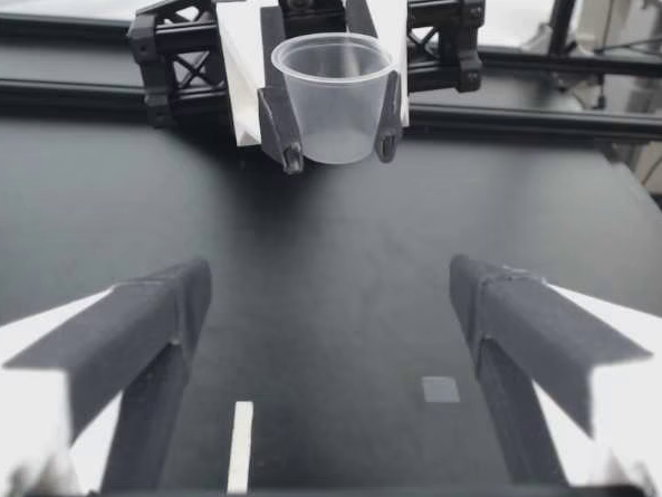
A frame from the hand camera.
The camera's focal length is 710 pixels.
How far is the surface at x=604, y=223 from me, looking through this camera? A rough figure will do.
Around 53 centimeters
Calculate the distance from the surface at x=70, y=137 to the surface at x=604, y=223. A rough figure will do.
Around 42 centimeters
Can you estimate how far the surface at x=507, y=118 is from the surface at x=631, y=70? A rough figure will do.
Around 24 centimeters
